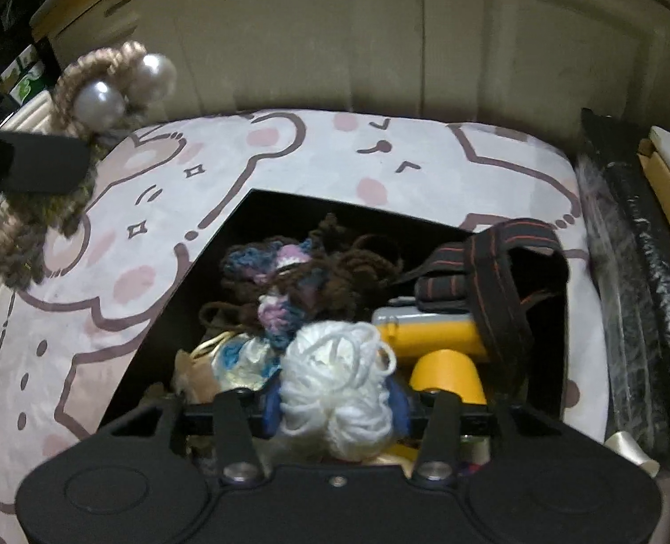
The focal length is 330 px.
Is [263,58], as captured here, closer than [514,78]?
No

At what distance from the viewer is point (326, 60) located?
0.357 meters

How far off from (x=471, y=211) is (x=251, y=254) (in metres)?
0.189

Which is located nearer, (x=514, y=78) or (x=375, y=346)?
(x=375, y=346)

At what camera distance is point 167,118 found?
0.503 m

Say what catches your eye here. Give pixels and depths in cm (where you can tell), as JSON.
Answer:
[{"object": "bear-pattern mat", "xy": [379, 142], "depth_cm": 33.9}, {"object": "black red-striped strap", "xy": [499, 262], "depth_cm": 13.6}, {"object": "black box", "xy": [210, 262], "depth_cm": 18.2}, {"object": "black wrapped roll", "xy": [636, 276]}, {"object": "white yarn ball", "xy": [339, 378], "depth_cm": 11.4}]

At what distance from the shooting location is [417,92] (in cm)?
35.5

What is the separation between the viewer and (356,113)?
409 mm

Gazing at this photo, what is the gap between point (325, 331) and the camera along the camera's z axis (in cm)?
13.1

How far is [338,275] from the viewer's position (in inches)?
6.86

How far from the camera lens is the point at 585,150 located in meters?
0.251

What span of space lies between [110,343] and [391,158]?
1.031 ft

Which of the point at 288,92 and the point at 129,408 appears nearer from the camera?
the point at 129,408

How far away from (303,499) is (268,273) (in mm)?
145

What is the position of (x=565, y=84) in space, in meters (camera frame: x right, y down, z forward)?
(0.258, -0.220, 0.263)

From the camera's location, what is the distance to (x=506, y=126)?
342 millimetres

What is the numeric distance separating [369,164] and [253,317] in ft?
0.683

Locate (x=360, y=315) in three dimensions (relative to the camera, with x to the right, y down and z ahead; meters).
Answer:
(0.014, 0.023, 0.173)
